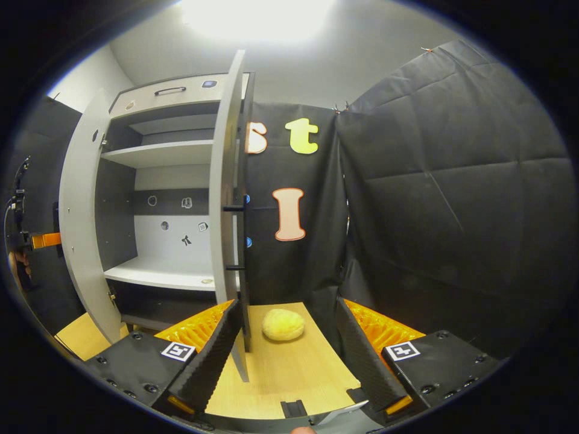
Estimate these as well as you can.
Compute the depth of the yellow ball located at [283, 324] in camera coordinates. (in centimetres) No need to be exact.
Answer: Approximately 17cm
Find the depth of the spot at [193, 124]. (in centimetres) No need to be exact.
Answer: Approximately 17cm
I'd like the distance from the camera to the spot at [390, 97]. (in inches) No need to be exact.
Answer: Approximately 7in
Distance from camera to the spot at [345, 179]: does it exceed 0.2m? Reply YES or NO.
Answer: YES
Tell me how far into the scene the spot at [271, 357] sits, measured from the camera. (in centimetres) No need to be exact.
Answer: Approximately 14cm
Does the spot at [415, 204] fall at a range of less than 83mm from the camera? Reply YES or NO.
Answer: NO
